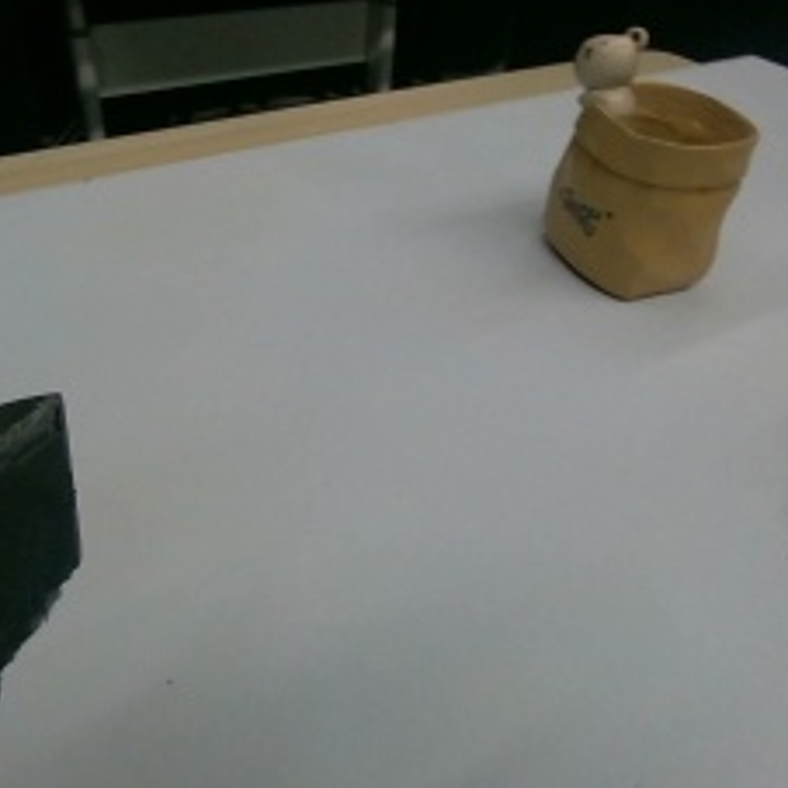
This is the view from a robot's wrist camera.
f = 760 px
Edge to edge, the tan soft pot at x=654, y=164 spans 7.5 centimetres.
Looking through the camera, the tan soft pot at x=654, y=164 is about 31.0 centimetres away.
